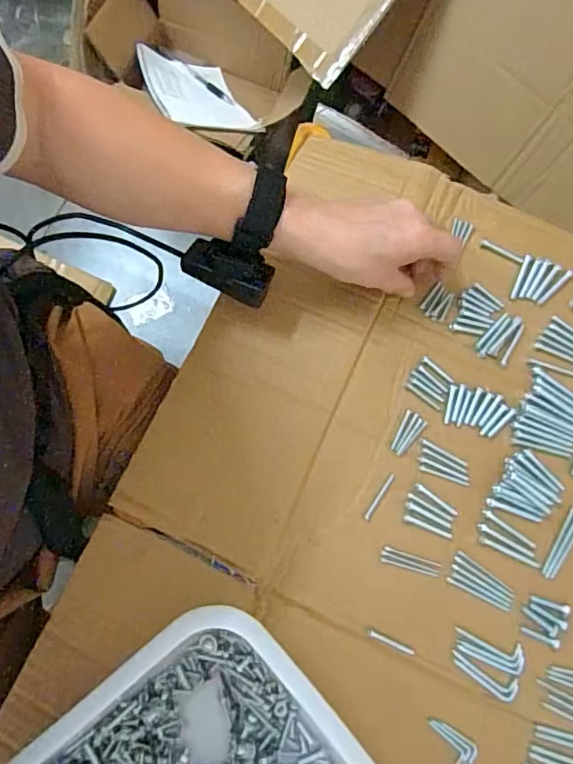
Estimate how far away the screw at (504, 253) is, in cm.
47.7
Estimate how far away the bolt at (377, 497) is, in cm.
42.6
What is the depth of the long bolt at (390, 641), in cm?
40.5
